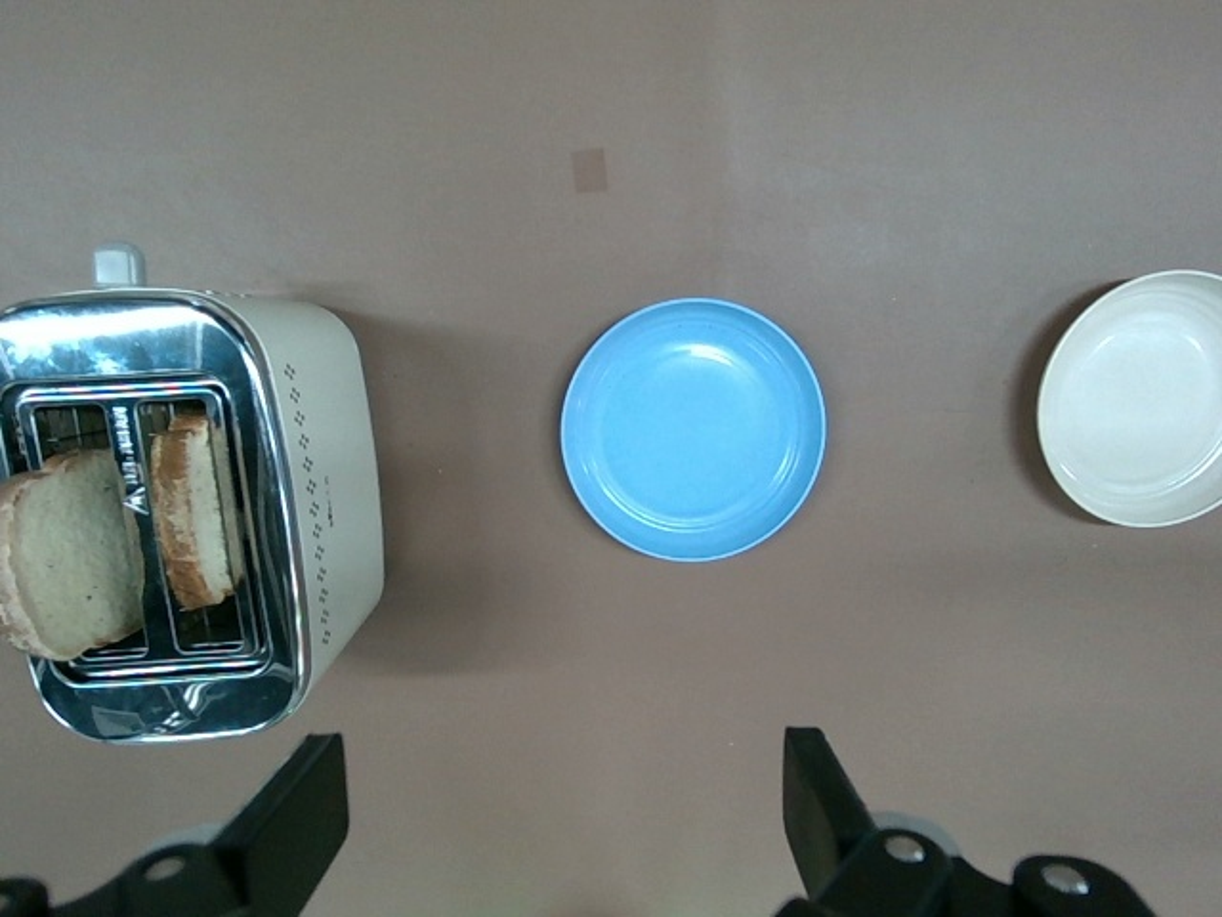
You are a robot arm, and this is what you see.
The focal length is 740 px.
Suppose you stand behind the camera facing the same way. Which shoulder, left or right, is the toaster farther from?
=> right
If this photo were printed mirror-reversed across a two-page spread, which page would the toaster be on, left or right?
=> right
